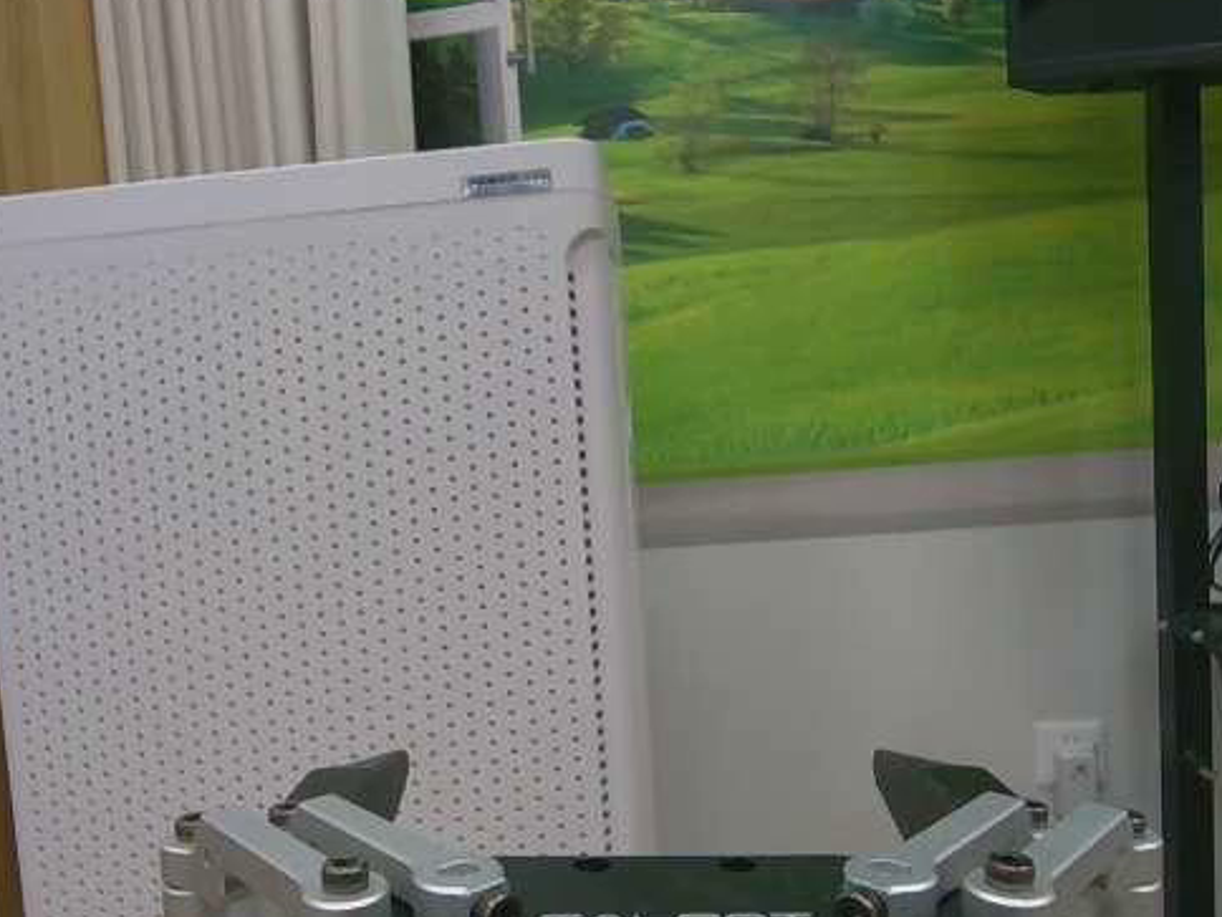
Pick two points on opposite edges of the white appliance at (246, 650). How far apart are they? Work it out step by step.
Actual size ≈ 56.1 cm
Edges: (1, 677), (637, 609)
Size in the image = √((637 − 1)² + (677 − 609)²) = 640 px
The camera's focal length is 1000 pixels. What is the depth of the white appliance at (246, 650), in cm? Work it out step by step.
Depth = focal length × actual size ÷ size in the image = 1000 × 56.1 ÷ 640 = 87.7 cm
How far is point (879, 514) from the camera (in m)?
1.28
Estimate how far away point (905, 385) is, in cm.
126.5
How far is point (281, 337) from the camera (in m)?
0.81
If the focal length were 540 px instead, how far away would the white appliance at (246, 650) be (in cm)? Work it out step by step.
Depth = focal length × actual size ÷ size in the image = 540 × 56.1 ÷ 640 = 47.3 cm
